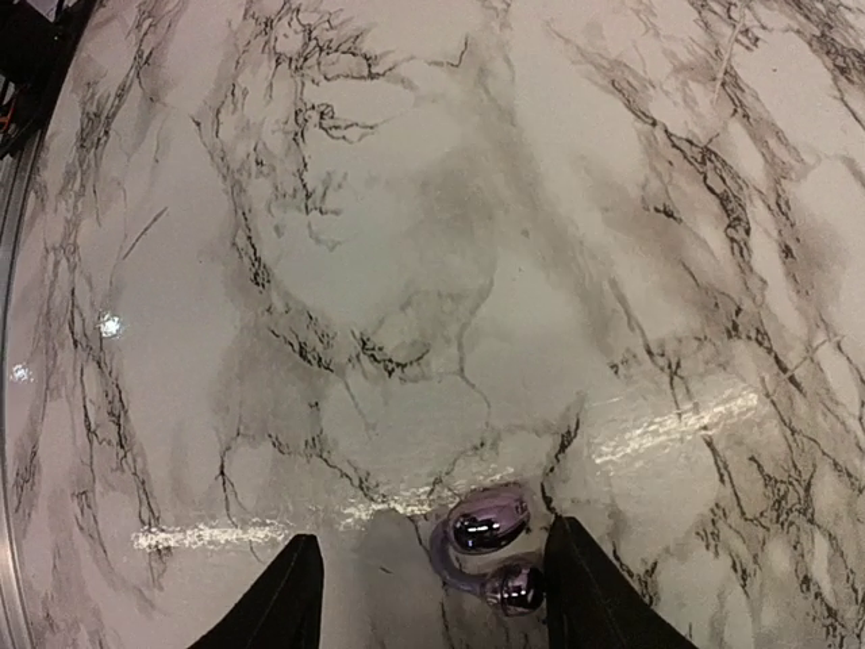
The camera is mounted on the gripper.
### Compute the left/right, up/down and forward/back components of the move to the earbud at pixel (484, 523), in the hand frame.
12 millimeters to the right; 8 millimeters up; 3 millimeters forward

